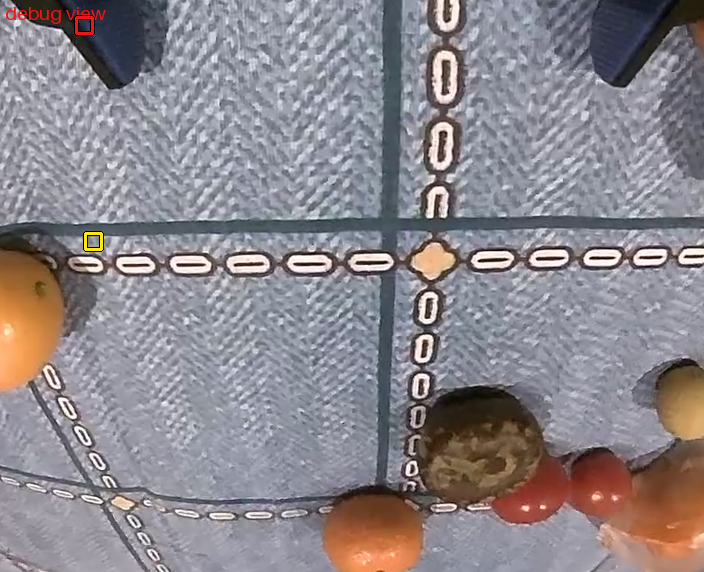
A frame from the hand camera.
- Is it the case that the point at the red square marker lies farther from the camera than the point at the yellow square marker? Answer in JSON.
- {"result": false}
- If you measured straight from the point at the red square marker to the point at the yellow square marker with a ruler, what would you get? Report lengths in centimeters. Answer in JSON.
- {"result_cm": 7.1}
